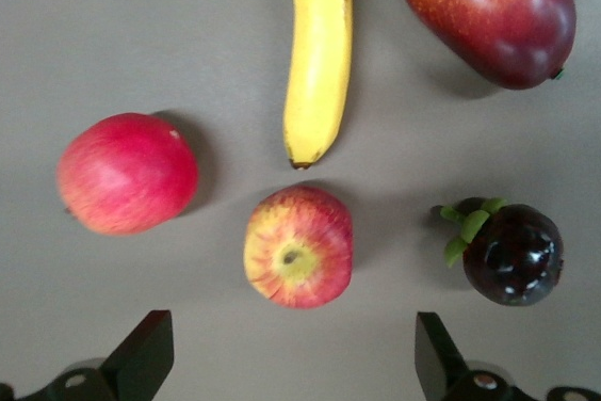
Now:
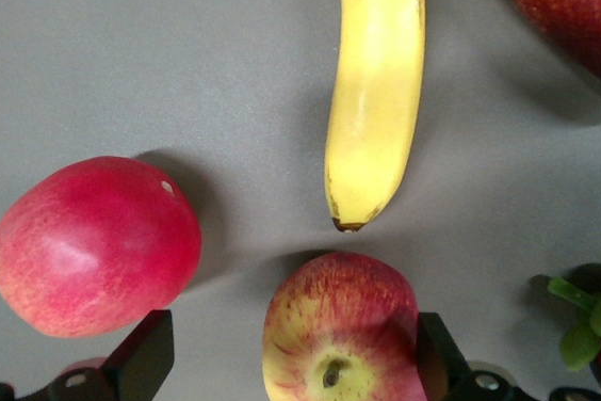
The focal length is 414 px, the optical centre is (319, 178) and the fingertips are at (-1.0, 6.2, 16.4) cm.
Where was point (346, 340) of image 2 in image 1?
[302, 235]
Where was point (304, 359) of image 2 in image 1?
[273, 244]
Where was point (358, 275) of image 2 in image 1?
[315, 198]
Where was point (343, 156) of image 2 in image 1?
[295, 115]
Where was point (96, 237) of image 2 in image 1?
[129, 163]
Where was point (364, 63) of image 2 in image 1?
[309, 52]
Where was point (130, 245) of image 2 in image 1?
[150, 170]
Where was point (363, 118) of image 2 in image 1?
[308, 90]
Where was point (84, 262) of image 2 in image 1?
[121, 179]
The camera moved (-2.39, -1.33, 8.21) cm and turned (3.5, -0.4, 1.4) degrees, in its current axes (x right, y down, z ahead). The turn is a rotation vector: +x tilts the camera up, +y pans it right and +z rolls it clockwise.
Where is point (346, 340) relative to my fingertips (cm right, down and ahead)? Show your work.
In image 1: (302, 235)
Lens distortion: small
Corrected for the turn = (302, 235) rotated by (-3.5, 0.4, -1.4) degrees = (306, 261)
Shift in y = 261 - 340 = -79 px
Pixels from centre = 261 - 178 = 83 px
Depth = (focal length * move down - pixels from centre * move ahead) / shift = (414 * (-1.33) - 83 * 8.21) / (-79) = (-550.62 - 681.43) / (-79) = -1232.05 / (-79) = 15.6 cm
Right of the camera = (x - centre x) * depth / focal length = (346 - 319) * 15.6 / 414 = 1.0 cm
Down from the camera = (y - centre y) * depth / focal length = (340 - 178) * 15.6 / 414 = 6.1 cm
Offset = (right, down, depth) - fingertips = (1.0, 6.1, 15.6) - (-1.0, 6.2, 16.4) = (2.0, -0.1, -0.8) cm
Between the fingers? maybe
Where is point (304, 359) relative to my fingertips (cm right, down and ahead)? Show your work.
In image 1: (273, 244)
Lens distortion: small
Corrected for the turn = (273, 244) rotated by (-3.5, 0.4, -1.4) degrees = (277, 271)
Shift in y = 271 - 359 = -88 px
Pixels from centre = 271 - 178 = 93 px
Depth = (focal length * move down - pixels from centre * move ahead) / shift = (414 * (-1.33) - 93 * 8.21) / (-88) = (-550.62 - 763.53) / (-88) = -1314.15 / (-88) = 14.9 cm
Right of the camera = (x - centre x) * depth / focal length = (304 - 319) * 14.9 / 414 = -0.5 cm
Down from the camera = (y - centre y) * depth / focal length = (359 - 178) * 14.9 / 414 = 6.5 cm
Offset = (right, down, depth) - fingertips = (-0.5, 6.5, 14.9) - (-1.0, 6.2, 16.4) = (0.5, 0.3, -1.5) cm
Between the fingers? yes
